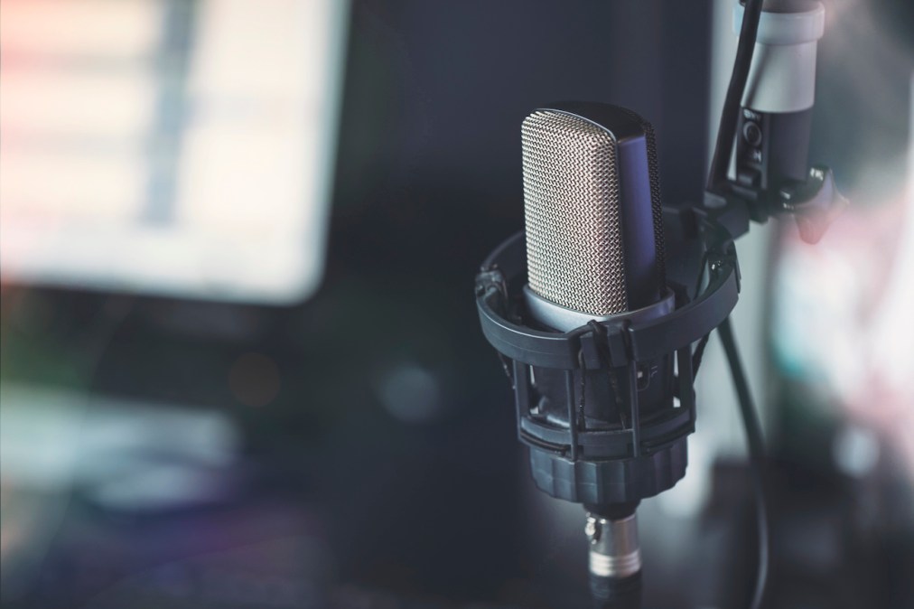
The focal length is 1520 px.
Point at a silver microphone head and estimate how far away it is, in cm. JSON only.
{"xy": [591, 210], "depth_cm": 53.2}
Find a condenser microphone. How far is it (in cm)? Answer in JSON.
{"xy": [600, 324], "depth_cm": 53.0}
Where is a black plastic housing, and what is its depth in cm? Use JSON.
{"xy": [605, 352], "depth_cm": 53.0}
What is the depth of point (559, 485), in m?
0.567
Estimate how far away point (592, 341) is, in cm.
52.7
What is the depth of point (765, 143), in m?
0.613
